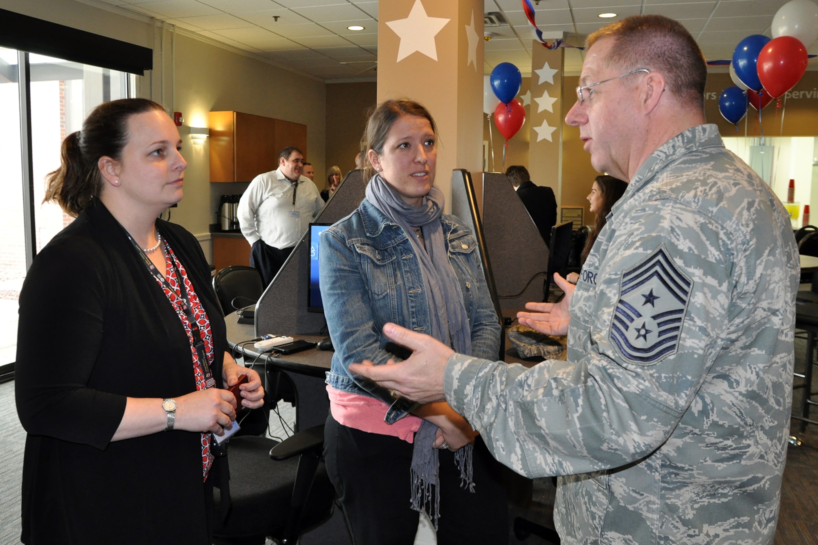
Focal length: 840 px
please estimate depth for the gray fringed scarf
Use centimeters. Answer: ~189 centimetres
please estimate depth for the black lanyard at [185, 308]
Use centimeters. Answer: ~178 centimetres
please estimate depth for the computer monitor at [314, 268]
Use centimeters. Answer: ~251 centimetres
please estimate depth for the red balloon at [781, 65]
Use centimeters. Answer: ~439 centimetres
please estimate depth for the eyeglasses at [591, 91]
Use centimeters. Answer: ~144 centimetres
